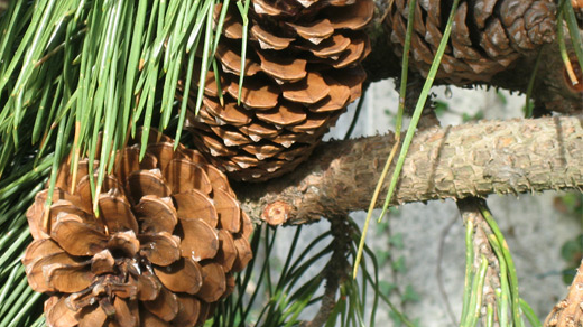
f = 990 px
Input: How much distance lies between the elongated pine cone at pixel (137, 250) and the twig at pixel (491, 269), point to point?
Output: About 0.136m
